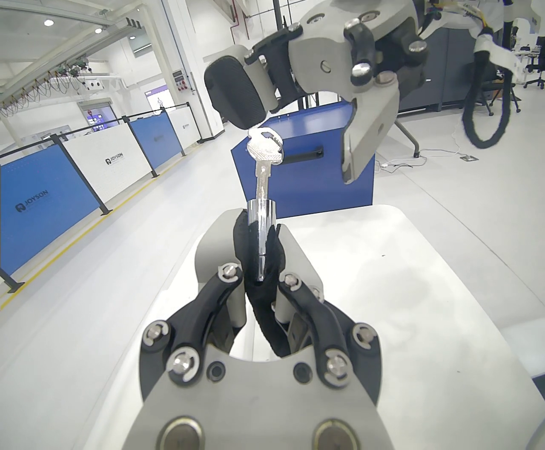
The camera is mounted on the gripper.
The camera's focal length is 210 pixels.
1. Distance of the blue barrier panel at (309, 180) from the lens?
roughly 0.621 meters
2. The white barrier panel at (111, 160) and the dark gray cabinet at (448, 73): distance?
roughly 5.579 meters
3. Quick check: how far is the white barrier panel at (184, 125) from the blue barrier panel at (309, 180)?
roughly 5.840 meters
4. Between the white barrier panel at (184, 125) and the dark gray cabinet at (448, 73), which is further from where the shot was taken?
the white barrier panel
